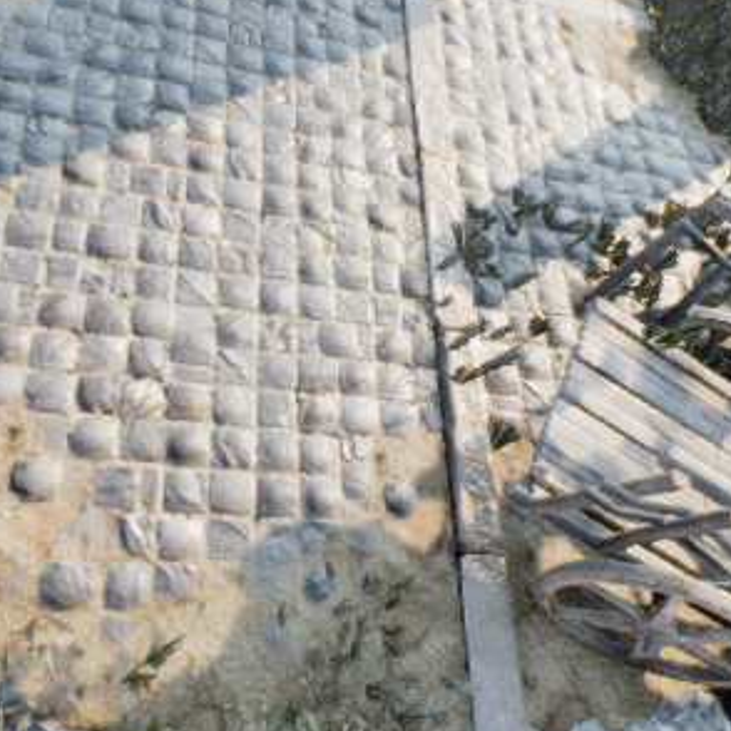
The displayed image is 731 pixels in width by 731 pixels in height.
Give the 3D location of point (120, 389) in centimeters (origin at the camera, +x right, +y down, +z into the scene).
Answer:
(-136, 12, 438)

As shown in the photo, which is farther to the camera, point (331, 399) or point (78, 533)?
point (331, 399)

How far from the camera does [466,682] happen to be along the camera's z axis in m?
4.22

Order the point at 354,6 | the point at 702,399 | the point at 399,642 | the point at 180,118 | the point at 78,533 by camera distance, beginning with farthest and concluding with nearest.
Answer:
the point at 354,6
the point at 180,118
the point at 702,399
the point at 399,642
the point at 78,533

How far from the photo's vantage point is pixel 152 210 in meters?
4.92

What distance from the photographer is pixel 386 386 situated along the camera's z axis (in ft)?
16.2

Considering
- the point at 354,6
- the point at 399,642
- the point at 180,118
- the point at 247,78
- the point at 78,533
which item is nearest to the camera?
the point at 78,533

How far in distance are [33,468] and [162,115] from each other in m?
2.54

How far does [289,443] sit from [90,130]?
7.94 ft

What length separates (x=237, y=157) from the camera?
5306mm

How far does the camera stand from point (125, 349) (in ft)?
14.7

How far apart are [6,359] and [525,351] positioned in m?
3.23

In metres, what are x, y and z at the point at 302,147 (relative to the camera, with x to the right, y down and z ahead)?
(-0.45, -1.55, 5.53)

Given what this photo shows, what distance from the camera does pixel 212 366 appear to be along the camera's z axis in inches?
181

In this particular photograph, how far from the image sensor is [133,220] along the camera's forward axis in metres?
4.85

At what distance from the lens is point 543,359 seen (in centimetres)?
542

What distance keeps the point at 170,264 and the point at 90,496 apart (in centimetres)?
148

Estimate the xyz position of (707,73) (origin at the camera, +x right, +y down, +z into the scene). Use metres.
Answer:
(3.09, -2.67, 7.16)

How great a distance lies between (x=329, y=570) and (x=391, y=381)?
1.26m

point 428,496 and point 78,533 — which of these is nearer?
point 78,533

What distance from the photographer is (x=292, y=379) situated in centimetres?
474

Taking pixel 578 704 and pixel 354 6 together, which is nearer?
pixel 578 704

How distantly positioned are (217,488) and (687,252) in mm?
4211
